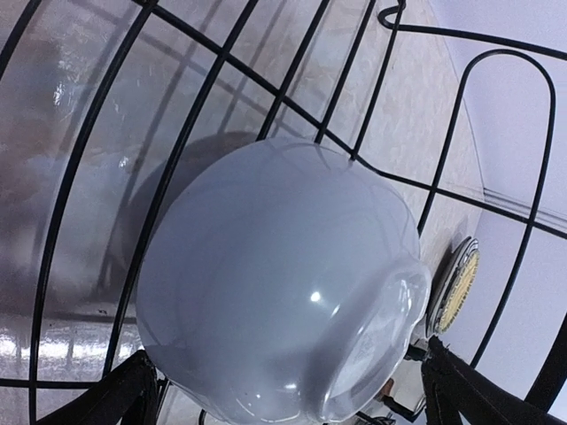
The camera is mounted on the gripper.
<question>What's the camera's distance to the spot at pixel (145, 94)?</question>
<answer>about 9.1 cm</answer>
<question>does the spot at pixel (239, 240) sit closer to the lens than the spot at pixel (174, 101) does</question>
<answer>yes</answer>
<question>Which is farther out, the spot at pixel (443, 383) or the spot at pixel (332, 32)?</question>
<answer>the spot at pixel (332, 32)</answer>
